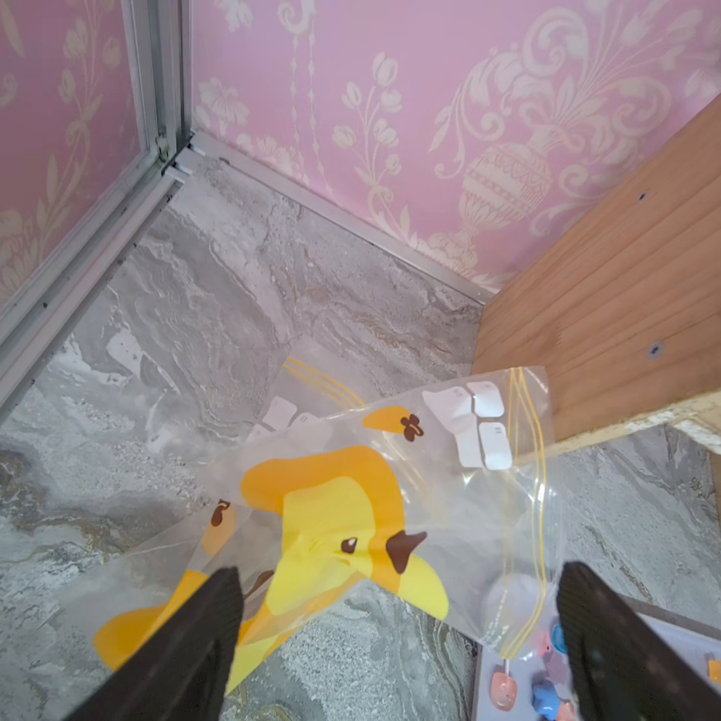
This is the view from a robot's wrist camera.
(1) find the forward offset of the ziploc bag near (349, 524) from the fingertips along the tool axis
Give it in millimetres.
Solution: 51
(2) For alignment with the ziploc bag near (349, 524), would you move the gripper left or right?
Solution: left
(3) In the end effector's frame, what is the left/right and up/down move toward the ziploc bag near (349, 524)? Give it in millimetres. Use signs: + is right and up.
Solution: (-21, -39)
